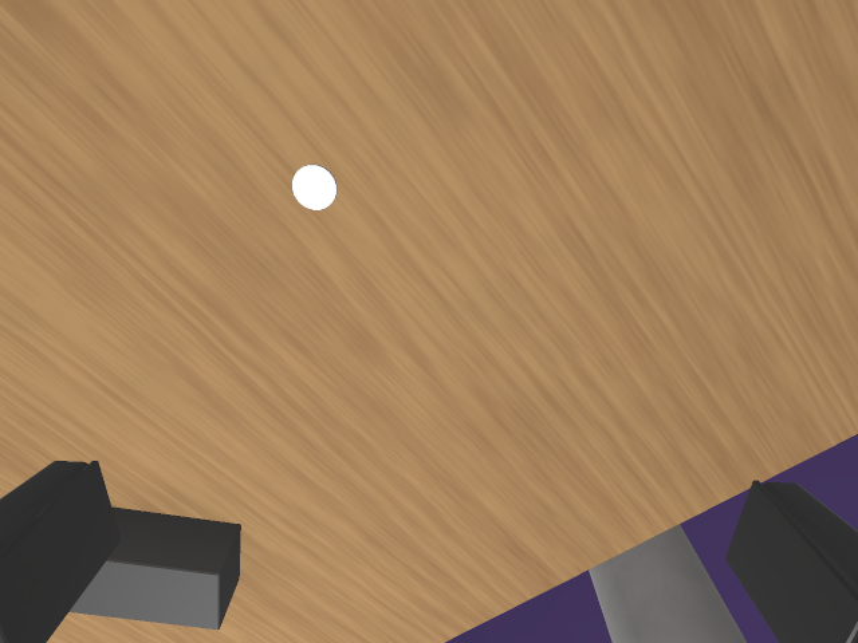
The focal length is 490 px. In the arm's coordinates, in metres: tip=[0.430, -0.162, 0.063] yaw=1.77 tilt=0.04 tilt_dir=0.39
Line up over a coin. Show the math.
Coin: at (314, 186)
Where the gripper would land: (429, 250)
Offset right in the picture ≈ -0.050 m
Offset up in the picture ≈ 0.027 m
Picture right, in the arm's axes = (cos(yaw), sin(yaw)) = (cos(1.77), sin(1.77)) = (-0.198, 0.980)
Picture up, in the arm's axes = (-sin(yaw), cos(yaw)) = (-0.980, -0.198)
Move = offset right * picture right + offset up * picture up = -0.050 * (-0.198, 0.980) + 0.027 * (-0.980, -0.198) = (-0.017, -0.054) m
Goal = tip + move = (0.430, -0.162) + (-0.017, -0.054) = (0.413, -0.216) m
Length of the move = sqrt((-0.017)^2 + (-0.054)^2) = 0.057 m
Already lined up (within 0.02 m)? 0.057 >= 0.02, so no
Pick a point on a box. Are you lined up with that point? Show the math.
Box: at (166, 571)
Where the gripper would land: (429, 250)
Offset right in the picture ≈ -0.136 m
Offset up in the picture ≈ -0.170 m
Picture right, in the arm's axes = (cos(yaw), sin(yaw)) = (cos(1.77), sin(1.77)) = (-0.198, 0.980)
Picture up, in the arm's axes = (-sin(yaw), cos(yaw)) = (-0.980, -0.198)
Move = offset right * picture right + offset up * picture up = -0.136 * (-0.198, 0.980) + (-0.170) * (-0.980, -0.198) = (0.194, -0.100) m
Goal = tip + move = (0.430, -0.162) + (0.194, -0.100) = (0.624, -0.262) m
Length of the move = sqrt(0.194^2 + (-0.100)^2) = 0.218 m
Lined up (within 0.02 m)? 0.218 >= 0.02, so no
